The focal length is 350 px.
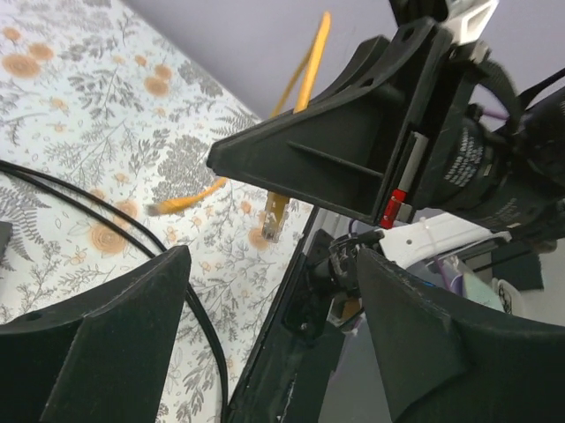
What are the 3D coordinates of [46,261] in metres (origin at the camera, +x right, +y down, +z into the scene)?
(-0.252, 0.051, 0.376)

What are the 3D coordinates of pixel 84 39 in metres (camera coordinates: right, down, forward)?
(-0.297, -0.273, 0.531)

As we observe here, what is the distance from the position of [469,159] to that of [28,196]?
441 millimetres

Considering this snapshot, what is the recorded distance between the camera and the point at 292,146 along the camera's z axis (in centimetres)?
16.1

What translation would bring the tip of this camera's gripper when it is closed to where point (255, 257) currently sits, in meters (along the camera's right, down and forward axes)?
(-0.029, 0.048, 0.383)

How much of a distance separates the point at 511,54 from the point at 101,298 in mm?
620

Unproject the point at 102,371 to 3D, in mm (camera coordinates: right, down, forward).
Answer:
(-39, 35, 77)

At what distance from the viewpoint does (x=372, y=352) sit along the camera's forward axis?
0.579 meters

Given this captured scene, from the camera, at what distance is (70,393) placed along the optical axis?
0.066m

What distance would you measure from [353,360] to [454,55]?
0.498 m

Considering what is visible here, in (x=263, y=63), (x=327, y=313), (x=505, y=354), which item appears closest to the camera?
(x=505, y=354)

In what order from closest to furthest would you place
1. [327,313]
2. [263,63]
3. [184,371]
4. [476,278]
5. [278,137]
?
[278,137], [184,371], [327,313], [263,63], [476,278]

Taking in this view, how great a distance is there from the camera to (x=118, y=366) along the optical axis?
0.084m

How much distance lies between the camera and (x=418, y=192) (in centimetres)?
16.8

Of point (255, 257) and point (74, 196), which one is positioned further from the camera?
point (255, 257)

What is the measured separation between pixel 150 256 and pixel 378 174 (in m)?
0.350

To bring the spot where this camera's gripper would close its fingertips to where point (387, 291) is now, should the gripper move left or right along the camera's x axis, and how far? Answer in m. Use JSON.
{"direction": "right", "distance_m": 0.037}

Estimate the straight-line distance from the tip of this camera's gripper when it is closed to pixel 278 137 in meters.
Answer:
0.054

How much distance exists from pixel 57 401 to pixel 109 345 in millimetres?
16

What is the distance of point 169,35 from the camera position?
657mm

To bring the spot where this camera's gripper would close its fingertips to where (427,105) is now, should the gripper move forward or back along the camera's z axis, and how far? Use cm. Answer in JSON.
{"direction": "forward", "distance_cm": 2.3}

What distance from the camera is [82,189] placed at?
42.2 cm

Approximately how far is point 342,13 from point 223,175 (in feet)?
1.666

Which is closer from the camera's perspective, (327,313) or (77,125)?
(77,125)

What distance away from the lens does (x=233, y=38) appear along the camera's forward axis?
62.8 centimetres

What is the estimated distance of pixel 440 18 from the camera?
19.1 centimetres

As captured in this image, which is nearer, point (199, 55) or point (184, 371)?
point (184, 371)
